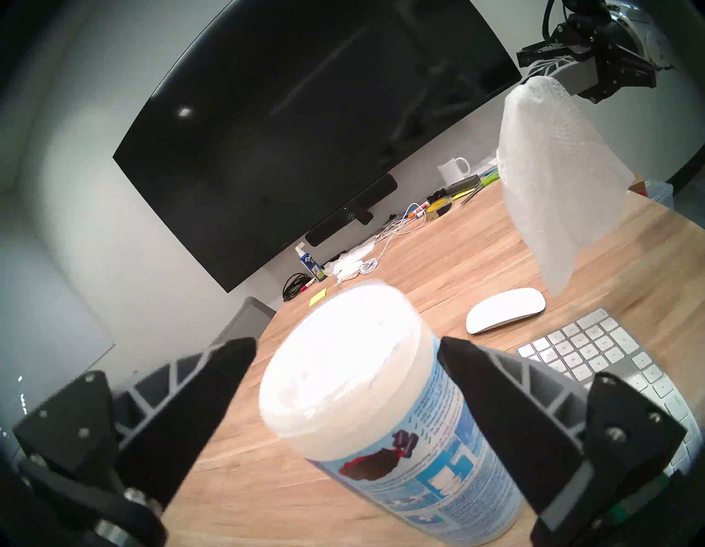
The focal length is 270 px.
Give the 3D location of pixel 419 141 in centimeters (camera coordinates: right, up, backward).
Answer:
(26.6, 50.7, -100.6)

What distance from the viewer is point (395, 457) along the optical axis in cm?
11.2

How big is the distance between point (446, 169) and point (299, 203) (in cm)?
63.0

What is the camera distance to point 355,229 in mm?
1300

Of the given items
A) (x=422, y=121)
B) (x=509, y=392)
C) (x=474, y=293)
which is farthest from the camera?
(x=422, y=121)

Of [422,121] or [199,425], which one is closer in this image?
[199,425]

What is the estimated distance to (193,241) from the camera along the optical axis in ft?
4.262

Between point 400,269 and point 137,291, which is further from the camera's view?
point 137,291

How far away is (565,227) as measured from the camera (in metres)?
0.189

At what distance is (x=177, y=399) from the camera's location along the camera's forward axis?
0.066 metres

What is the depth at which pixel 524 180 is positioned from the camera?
185 millimetres

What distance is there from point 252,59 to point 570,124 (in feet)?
3.902

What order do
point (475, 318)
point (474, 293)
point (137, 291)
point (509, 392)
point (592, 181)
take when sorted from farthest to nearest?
point (137, 291) > point (474, 293) > point (475, 318) > point (592, 181) > point (509, 392)

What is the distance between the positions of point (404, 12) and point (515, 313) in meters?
1.103

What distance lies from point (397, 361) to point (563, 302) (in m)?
0.321

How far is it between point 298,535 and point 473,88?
51.08 inches

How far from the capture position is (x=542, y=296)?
1.108 ft

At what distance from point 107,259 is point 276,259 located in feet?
4.190

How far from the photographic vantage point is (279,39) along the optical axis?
2.916 ft

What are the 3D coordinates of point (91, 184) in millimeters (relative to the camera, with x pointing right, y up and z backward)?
(-1630, 549, -1373)

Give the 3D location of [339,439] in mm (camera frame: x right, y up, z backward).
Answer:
(-5, -70, -107)

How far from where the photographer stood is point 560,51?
0.177 m

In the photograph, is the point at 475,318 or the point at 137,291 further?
the point at 137,291
